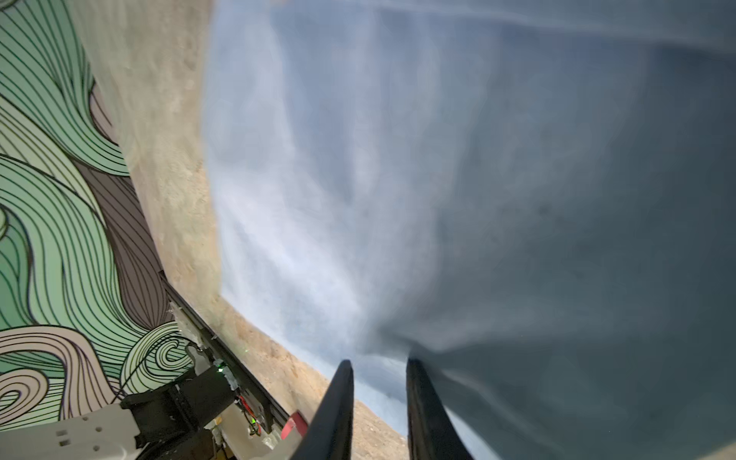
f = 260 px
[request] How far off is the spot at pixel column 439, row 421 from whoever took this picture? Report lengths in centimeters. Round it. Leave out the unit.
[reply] 7
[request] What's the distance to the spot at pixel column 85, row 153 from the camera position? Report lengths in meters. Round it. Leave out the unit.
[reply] 0.45
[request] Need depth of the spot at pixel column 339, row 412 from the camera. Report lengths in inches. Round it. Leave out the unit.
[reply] 3
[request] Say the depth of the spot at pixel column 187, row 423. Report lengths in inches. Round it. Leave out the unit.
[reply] 14
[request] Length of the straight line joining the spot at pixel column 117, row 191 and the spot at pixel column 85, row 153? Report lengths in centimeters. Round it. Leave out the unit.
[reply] 7
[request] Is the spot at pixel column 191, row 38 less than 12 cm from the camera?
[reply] No.
